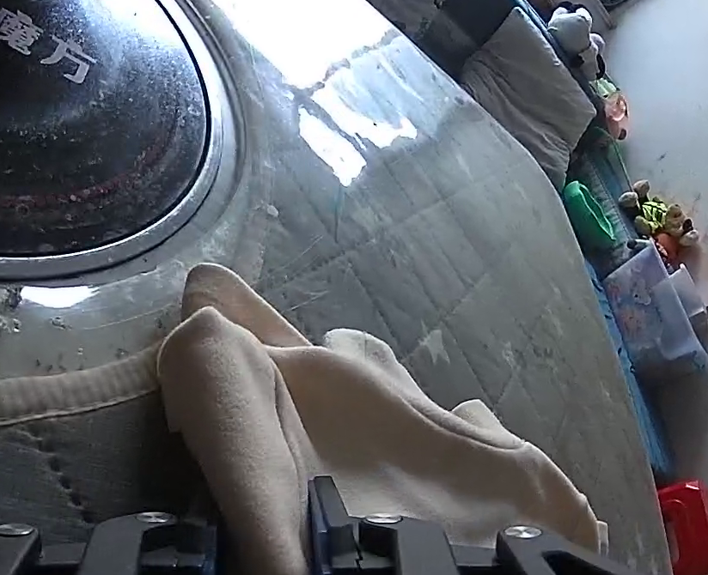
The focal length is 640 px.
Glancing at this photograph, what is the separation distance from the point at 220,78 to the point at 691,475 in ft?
7.005

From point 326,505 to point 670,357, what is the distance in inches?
81.65

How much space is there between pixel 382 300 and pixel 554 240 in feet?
1.249

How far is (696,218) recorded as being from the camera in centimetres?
227.6

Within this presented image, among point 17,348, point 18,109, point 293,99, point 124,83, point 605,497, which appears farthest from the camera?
point 605,497

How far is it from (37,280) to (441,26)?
217.8cm

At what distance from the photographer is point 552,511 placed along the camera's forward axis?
26.1 cm

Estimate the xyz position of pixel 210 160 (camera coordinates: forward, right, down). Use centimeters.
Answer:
(25.2, -5.7, -5.2)

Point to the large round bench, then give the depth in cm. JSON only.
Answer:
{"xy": [445, 214], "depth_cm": 41.4}

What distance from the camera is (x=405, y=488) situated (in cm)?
20.2

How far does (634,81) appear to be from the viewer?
8.986 feet

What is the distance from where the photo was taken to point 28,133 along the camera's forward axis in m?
0.185

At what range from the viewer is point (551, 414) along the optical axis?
39.3 centimetres

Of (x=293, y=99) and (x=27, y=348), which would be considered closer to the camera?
(x=27, y=348)

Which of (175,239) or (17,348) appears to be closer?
(17,348)

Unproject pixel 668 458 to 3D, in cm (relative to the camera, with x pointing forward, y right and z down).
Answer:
(189.7, 106.9, 54.2)

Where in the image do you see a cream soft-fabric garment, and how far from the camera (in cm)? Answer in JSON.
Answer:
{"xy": [350, 412], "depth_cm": 19.2}

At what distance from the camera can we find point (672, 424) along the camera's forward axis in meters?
2.025

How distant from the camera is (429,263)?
1.168 feet
